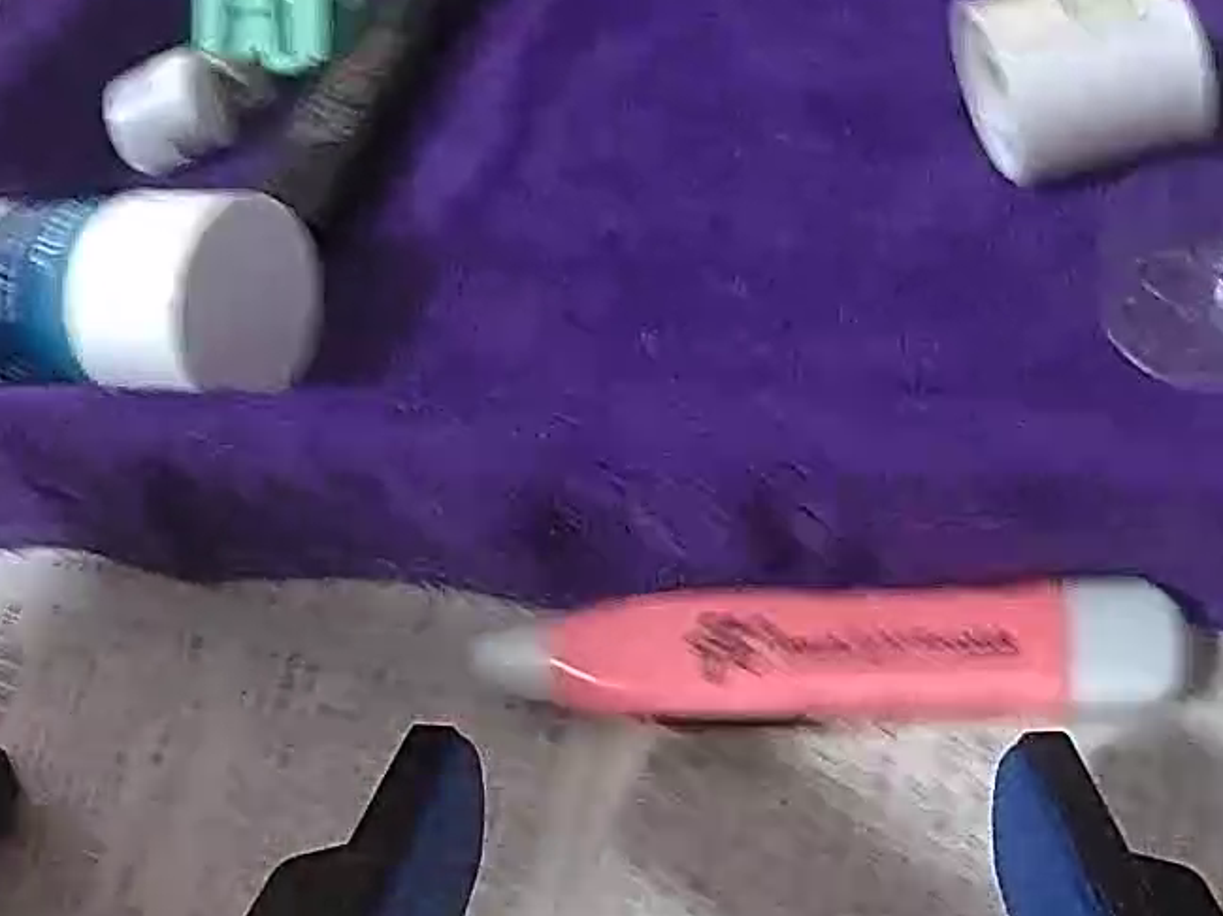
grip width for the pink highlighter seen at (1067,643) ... 1.5 cm
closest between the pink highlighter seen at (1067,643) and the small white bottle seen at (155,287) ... The pink highlighter
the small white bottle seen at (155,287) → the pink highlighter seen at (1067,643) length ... 13.8 cm
